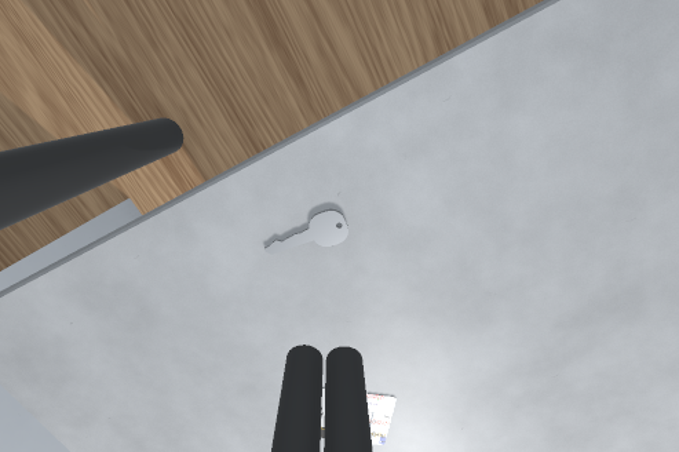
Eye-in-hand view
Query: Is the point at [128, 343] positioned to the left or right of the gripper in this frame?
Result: left
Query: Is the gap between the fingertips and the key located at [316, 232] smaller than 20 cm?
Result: Yes.
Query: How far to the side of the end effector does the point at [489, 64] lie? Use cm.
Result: It comes to 8.8 cm to the right.
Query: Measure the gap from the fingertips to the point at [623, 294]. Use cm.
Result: I'd put it at 23.0 cm.
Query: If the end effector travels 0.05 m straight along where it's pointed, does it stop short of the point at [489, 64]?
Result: Yes.
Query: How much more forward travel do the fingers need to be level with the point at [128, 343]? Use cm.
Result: Still 10.9 cm.
